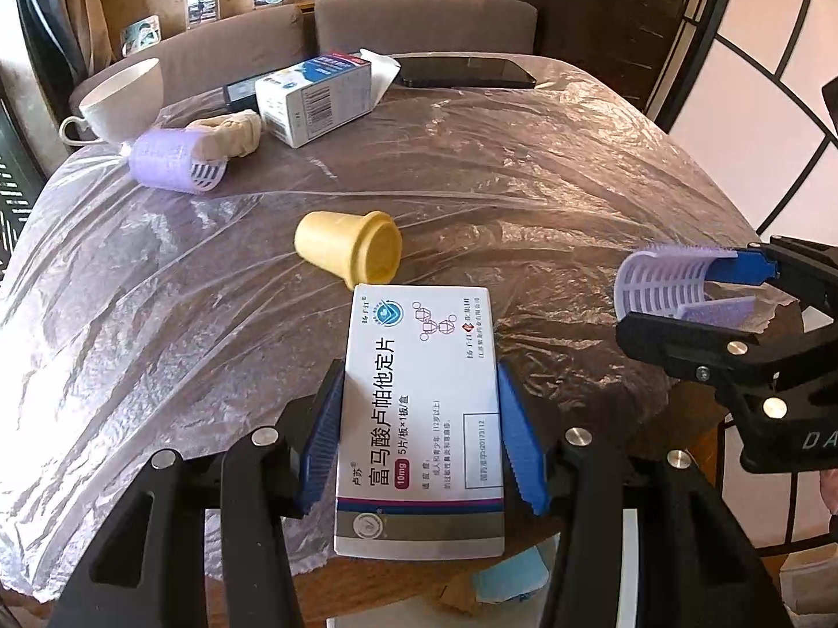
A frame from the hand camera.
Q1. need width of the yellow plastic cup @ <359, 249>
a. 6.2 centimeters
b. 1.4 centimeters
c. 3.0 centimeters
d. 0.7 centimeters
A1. c.

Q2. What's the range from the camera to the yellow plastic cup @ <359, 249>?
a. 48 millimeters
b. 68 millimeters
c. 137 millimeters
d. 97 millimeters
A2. c.

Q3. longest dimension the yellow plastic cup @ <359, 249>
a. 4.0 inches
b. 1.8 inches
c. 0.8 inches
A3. b.

